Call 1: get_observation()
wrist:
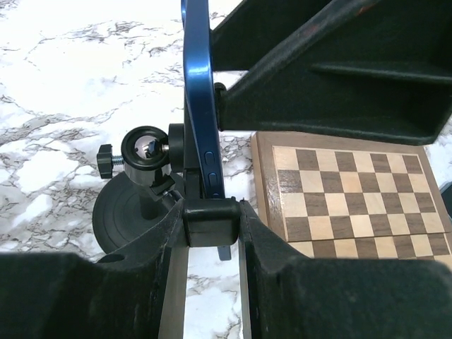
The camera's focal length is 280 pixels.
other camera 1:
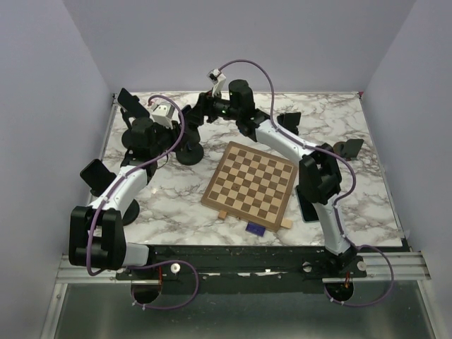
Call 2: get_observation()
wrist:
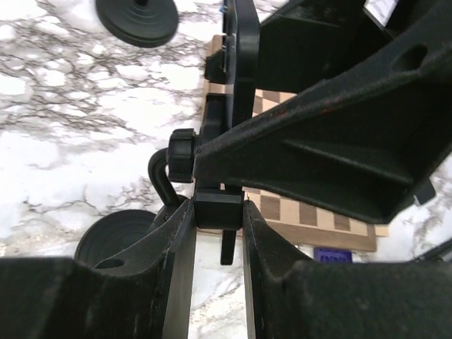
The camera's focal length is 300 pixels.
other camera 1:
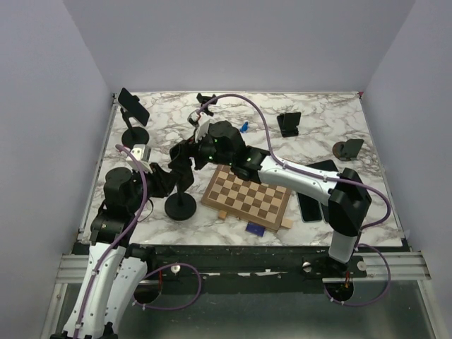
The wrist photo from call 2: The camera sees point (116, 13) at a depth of 392 mm.
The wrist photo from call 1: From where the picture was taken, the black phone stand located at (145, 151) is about 165 mm away.
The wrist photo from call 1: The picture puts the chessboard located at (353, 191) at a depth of 367 mm.
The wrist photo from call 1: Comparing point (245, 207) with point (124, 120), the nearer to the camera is point (245, 207).
